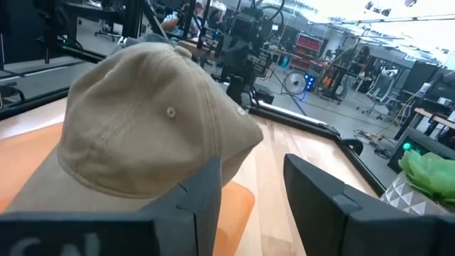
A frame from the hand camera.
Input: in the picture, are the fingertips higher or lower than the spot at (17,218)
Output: higher
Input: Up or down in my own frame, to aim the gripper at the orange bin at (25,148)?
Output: down
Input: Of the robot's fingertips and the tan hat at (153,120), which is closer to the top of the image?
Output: the tan hat at (153,120)
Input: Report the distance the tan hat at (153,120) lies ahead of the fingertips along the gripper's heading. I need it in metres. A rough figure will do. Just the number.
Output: 0.08
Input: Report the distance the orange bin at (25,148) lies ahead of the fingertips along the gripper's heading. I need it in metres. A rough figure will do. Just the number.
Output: 0.18
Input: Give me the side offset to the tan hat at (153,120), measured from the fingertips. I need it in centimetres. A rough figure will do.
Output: left 7
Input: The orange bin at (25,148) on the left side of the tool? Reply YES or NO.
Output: YES
